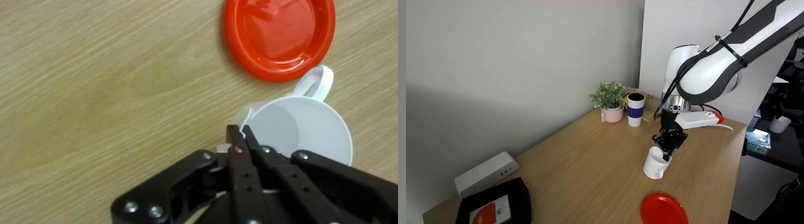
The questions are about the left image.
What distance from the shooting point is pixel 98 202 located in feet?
0.817

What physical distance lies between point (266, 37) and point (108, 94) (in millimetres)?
183

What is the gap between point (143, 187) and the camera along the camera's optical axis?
0.096 m

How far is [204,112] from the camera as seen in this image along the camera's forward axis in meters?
0.260

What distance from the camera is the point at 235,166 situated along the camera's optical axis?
0.343 feet

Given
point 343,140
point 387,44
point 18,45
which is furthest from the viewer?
point 387,44

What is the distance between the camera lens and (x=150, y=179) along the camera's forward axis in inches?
4.00

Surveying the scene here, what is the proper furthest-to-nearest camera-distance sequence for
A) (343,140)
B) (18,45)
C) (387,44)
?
(387,44)
(18,45)
(343,140)

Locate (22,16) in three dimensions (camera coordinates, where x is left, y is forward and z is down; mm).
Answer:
(165, 214, -92)

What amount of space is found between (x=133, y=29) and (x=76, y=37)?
0.182ft

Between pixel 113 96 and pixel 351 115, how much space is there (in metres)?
0.295

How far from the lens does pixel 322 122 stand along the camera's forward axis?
0.173 m

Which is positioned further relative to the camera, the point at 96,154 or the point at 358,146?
the point at 358,146

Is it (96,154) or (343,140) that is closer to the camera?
(343,140)

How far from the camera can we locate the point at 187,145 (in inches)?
10.26

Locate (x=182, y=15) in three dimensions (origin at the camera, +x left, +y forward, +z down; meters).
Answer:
(0.017, 0.241, -0.104)

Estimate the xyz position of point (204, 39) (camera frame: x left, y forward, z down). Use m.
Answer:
(-0.006, 0.249, -0.081)

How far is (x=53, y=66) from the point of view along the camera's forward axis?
0.736ft

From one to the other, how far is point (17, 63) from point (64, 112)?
62 millimetres

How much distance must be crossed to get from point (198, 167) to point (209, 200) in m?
0.023

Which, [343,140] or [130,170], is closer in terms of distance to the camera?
[343,140]

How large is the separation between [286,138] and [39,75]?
0.776ft

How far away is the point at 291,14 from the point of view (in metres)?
0.260
